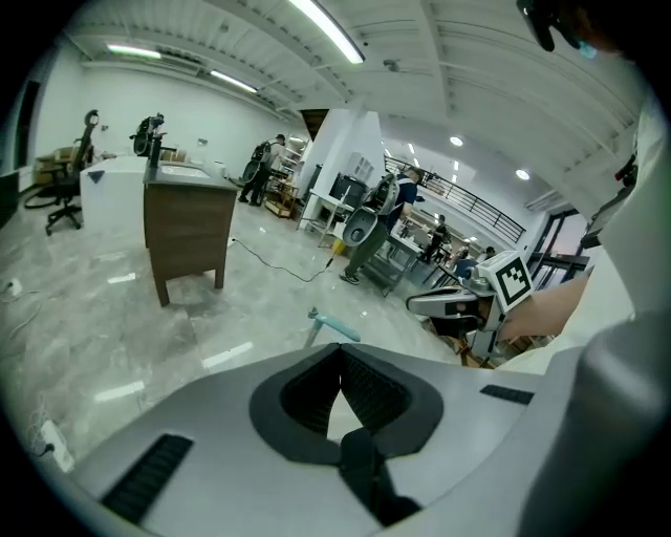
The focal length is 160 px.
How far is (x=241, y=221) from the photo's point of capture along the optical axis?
2094 millimetres

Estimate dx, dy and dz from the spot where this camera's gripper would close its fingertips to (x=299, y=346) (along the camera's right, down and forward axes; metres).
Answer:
(-0.259, 0.465, 0.857)

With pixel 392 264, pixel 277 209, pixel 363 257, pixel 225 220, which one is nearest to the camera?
pixel 225 220

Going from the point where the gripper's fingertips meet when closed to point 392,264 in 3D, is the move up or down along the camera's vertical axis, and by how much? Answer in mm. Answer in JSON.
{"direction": "up", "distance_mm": 100}

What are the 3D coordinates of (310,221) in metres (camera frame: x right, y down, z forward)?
(-0.501, -0.869, 2.891)

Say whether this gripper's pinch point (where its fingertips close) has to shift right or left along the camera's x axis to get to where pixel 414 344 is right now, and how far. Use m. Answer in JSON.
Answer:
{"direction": "right", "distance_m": 0.811}

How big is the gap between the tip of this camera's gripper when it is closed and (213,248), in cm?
105.0

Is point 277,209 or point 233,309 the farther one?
point 277,209

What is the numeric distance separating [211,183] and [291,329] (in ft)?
3.326

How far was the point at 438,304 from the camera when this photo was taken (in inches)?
8.24

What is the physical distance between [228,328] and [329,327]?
2.407ft

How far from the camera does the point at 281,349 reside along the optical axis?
2.922 feet

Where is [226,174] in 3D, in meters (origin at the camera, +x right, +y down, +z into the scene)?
(-3.324, -2.815, 3.797)

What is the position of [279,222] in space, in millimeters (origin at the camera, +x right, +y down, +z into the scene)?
(-1069, -832, 2763)

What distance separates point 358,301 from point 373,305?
22.2cm

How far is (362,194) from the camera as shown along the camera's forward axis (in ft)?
9.813

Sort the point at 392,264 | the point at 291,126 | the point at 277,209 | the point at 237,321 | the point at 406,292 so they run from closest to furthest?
the point at 237,321 < the point at 392,264 < the point at 406,292 < the point at 277,209 < the point at 291,126

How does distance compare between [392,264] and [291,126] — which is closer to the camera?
[392,264]

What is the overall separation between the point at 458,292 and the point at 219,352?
104.2cm

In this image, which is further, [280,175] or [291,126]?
[291,126]

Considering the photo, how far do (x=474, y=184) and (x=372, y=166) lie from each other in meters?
3.710

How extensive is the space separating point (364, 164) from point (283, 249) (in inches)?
148.98

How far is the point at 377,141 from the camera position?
395.6 centimetres

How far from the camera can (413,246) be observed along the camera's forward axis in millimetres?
1977

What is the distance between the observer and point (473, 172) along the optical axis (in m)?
3.815

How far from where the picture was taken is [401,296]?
7.849 ft

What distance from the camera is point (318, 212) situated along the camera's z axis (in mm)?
2990
